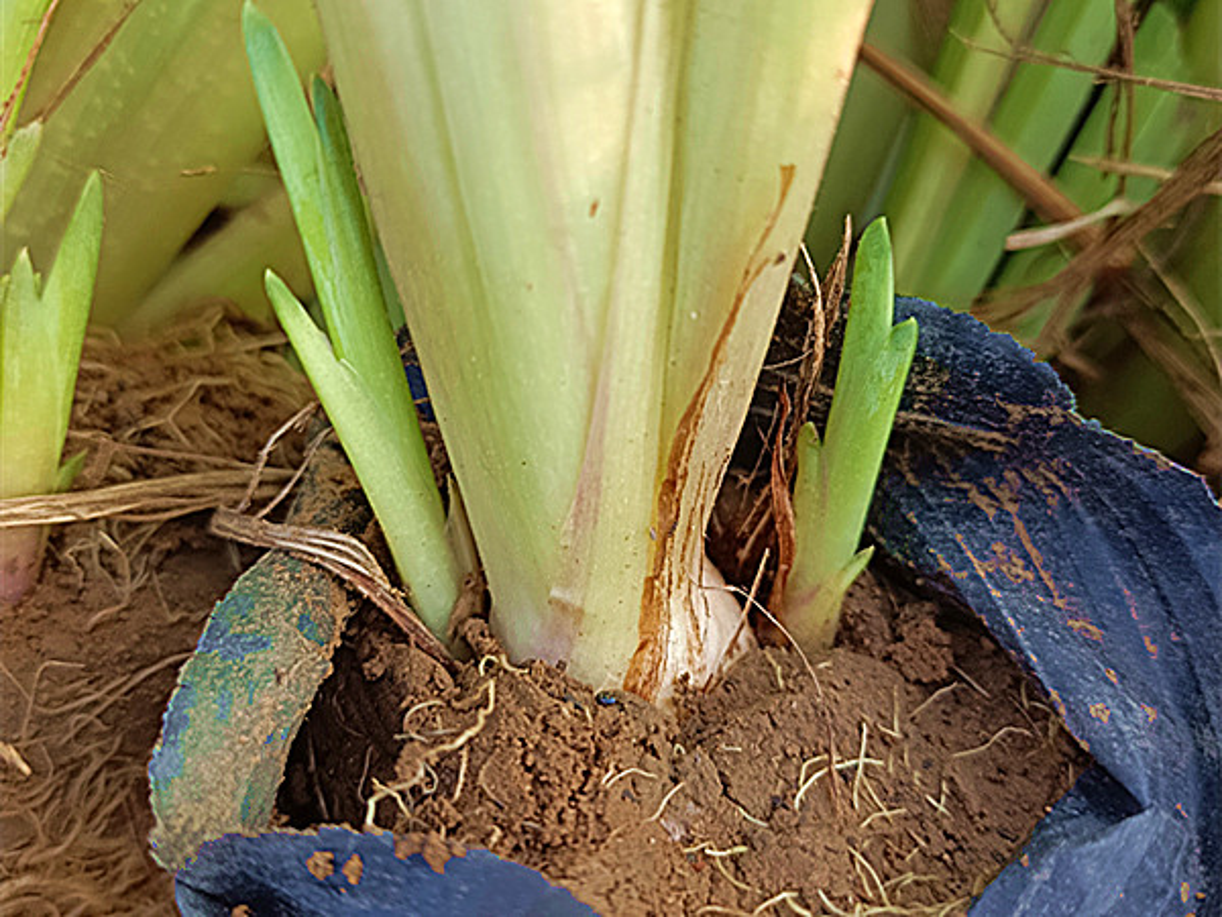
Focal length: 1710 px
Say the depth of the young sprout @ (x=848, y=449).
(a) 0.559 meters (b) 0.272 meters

b

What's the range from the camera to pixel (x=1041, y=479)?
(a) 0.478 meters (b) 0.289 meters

b

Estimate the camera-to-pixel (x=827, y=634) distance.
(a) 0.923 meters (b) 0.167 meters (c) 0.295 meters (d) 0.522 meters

c

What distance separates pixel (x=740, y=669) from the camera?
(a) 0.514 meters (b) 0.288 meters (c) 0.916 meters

b

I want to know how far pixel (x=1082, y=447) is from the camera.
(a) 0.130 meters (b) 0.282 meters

b

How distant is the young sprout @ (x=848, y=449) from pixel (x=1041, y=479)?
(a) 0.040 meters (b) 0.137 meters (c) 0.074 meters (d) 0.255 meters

a

